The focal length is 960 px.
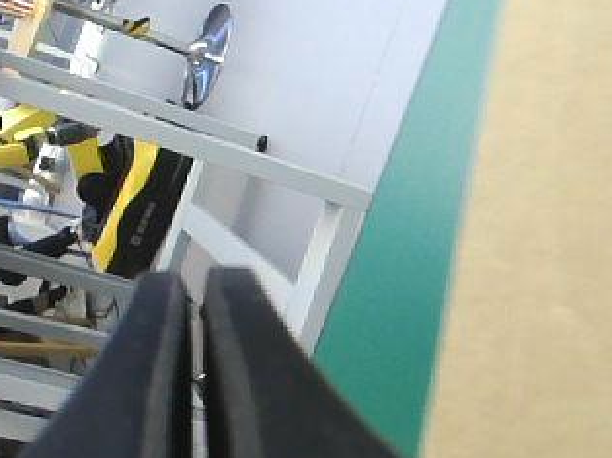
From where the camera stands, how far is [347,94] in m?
2.60

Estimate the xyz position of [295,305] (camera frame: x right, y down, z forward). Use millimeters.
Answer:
(-25, 163, 2151)

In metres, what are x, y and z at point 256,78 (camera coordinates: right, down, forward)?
(-0.165, -0.510, 3.274)

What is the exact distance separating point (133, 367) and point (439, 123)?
0.52 metres

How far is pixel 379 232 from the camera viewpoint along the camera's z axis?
634 mm

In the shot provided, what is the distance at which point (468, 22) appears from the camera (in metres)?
0.59

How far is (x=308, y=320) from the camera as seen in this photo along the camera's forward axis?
2.11m

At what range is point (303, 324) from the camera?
211.0cm

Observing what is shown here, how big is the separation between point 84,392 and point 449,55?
0.54 meters

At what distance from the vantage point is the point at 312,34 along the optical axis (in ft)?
9.53

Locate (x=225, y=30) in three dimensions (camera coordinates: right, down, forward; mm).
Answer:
(-308, -772, 3696)

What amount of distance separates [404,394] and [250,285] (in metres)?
0.47

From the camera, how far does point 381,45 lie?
2.49m

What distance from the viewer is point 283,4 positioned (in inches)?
125.56

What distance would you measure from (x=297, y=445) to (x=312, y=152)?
2630 millimetres

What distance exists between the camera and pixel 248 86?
3.31 m

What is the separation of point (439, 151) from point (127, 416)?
1.700 ft

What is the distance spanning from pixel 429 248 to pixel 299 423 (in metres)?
0.50
